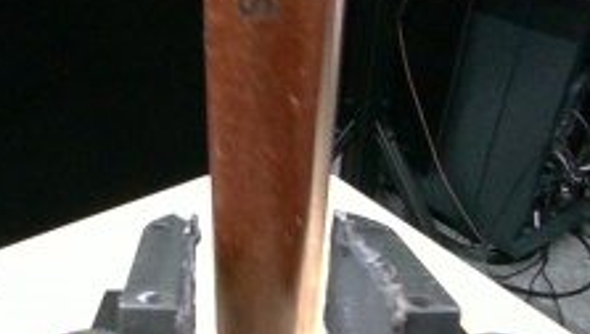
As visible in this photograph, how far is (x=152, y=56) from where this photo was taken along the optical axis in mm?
1224

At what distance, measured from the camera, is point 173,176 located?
4.570 ft

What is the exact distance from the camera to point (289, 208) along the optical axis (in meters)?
0.086

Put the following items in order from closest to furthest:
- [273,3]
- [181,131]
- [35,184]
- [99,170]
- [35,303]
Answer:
[273,3]
[35,303]
[35,184]
[99,170]
[181,131]

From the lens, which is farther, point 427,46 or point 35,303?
point 427,46

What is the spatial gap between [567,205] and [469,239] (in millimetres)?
261

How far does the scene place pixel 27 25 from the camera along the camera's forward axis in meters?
1.018

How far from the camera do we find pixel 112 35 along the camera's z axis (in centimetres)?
114.0

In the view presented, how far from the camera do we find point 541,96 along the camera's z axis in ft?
4.409

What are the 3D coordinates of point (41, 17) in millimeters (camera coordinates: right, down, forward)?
(-470, -279, 1031)

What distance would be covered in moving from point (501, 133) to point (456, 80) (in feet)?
0.547

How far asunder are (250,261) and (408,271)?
0.024 meters

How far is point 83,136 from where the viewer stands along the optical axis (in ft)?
3.879

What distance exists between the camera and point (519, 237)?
151.6cm

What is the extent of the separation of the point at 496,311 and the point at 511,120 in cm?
98.1

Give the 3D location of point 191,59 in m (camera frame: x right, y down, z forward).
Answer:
(-0.235, -0.240, 1.297)

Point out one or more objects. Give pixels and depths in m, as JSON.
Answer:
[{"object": "handle", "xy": [268, 136], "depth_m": 0.082}]

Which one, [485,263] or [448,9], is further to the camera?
[485,263]
